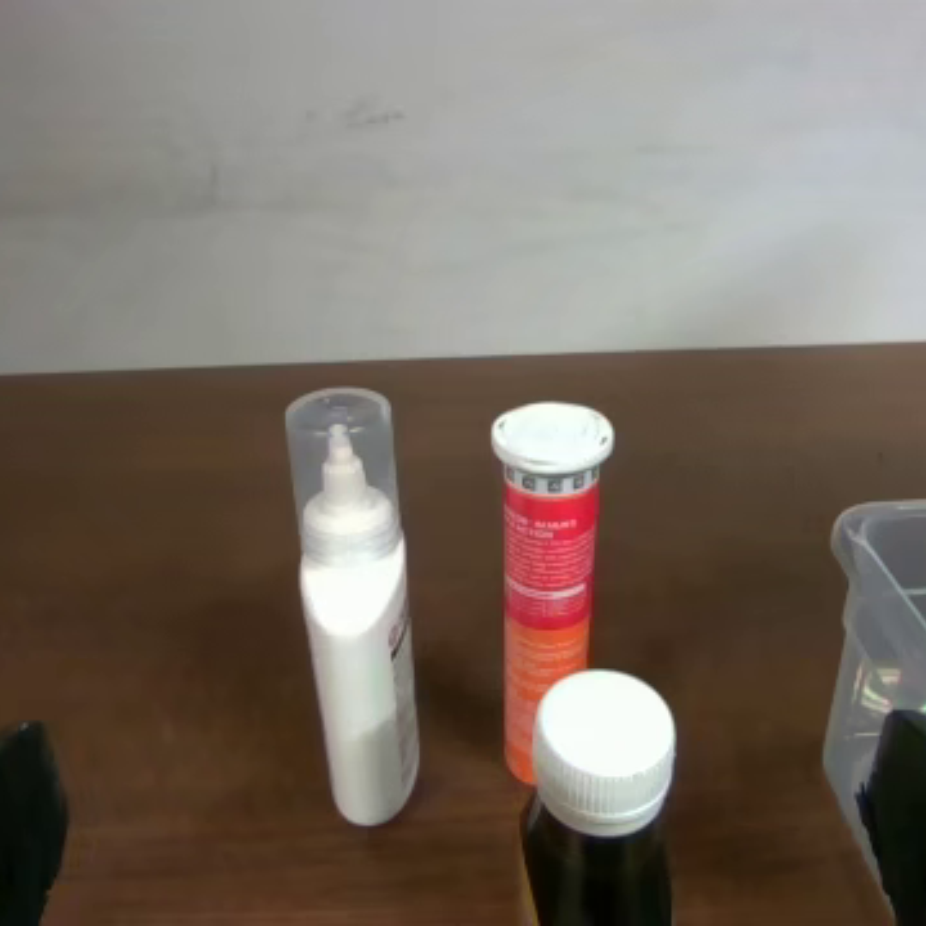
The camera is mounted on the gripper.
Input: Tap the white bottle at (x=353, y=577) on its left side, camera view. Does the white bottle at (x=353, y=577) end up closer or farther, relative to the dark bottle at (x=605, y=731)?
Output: closer
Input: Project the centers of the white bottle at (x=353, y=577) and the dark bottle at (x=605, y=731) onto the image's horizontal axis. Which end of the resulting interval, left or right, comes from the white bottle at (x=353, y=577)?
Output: left
